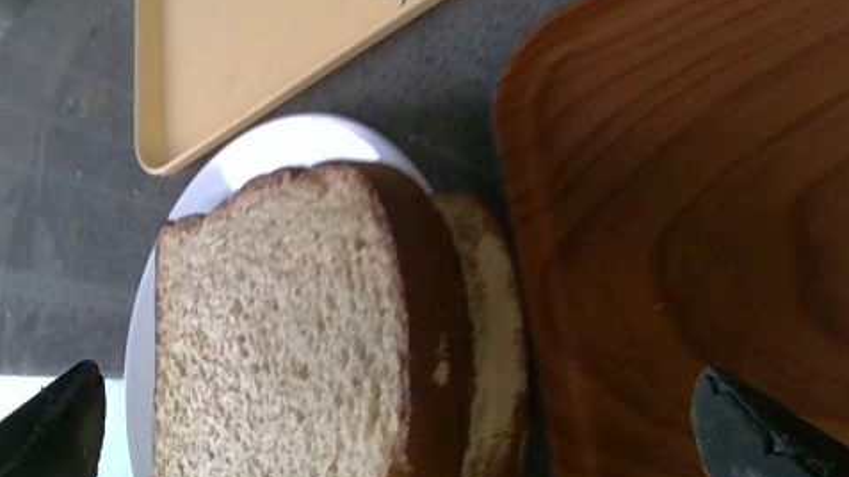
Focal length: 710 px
Q: Does the hand show up to the left of the wooden tray at pixel (x=702, y=123) in the frame? (Y/N)
A: Y.
Q: Does pushing the gripper 0.05 metres ahead make its fingertips undershoot the wooden tray at pixel (x=702, y=123)? (Y/N)
A: Y.
